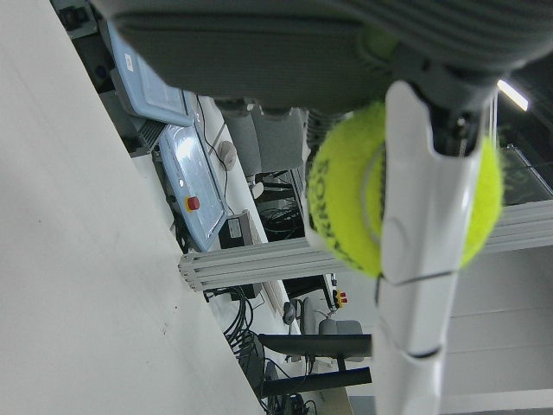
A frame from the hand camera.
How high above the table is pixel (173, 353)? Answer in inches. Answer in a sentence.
Its height is 0.0 in.
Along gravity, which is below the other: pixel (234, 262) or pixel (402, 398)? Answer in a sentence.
It's pixel (234, 262).
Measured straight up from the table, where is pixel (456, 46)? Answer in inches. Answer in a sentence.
It's 13.8 in up.
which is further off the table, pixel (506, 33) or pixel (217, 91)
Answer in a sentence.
Pixel (506, 33) is higher.
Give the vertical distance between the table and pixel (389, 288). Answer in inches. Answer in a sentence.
Its height is 13.1 in.
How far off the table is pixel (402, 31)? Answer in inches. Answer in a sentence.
Its height is 13.5 in.
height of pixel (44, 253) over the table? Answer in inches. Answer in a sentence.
It's 0.0 in up.
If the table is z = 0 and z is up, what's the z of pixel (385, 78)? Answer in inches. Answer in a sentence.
It's 13.4 in up.
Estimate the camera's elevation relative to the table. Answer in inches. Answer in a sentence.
It's 13.1 in up.
